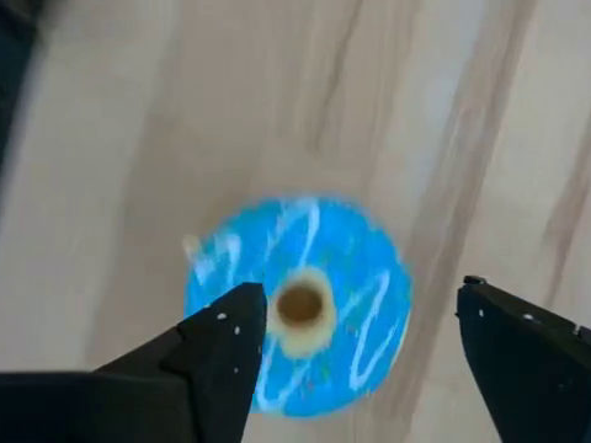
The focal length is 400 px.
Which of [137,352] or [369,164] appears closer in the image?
[137,352]

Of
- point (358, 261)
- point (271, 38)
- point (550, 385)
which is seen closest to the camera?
point (550, 385)

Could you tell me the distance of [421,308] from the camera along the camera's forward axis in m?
0.17

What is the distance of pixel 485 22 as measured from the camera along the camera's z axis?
15.8 centimetres

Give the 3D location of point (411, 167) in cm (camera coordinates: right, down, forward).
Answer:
(4.8, -2.2, 16.2)

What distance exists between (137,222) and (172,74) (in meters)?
0.06

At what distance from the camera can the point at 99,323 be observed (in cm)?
16.5

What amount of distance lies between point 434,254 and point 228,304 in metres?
0.11

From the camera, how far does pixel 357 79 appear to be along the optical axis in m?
0.16

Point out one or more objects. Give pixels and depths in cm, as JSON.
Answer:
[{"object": "large blue donut", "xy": [301, 305], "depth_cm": 14.6}]

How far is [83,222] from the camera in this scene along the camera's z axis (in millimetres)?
163

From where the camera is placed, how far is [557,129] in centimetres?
16.1

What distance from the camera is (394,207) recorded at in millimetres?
163

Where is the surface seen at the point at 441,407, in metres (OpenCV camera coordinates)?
(0.064, 0.082, 0.169)

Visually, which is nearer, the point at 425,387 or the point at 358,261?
the point at 358,261

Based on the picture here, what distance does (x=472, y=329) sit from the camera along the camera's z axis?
93 mm

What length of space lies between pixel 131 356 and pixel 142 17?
0.14 metres

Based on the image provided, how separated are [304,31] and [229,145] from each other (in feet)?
0.18
